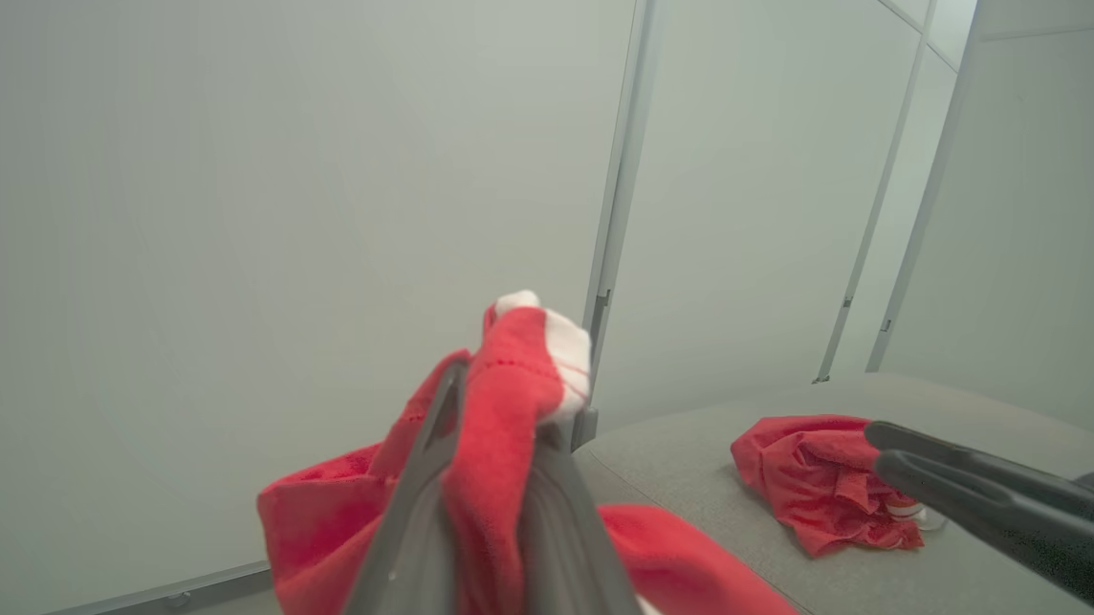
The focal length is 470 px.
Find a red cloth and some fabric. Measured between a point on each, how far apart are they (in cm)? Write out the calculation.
Red cloth: at (804, 455), depth ~ 48.1 cm
Fabric: at (528, 377), depth ~ 6.8 cm
Gap in the image plane ~ 33.4 cm
Depth gap = 48.1 - 6.8 = 41.3 cm
Straight-line distance = sqrt(gap in the image plane**2 + depth gap**2) = sqrt(33.4**2 + 41.3**2) = 53.1 cm
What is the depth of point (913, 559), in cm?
43.5
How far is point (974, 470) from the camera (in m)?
0.153
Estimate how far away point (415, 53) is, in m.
0.618
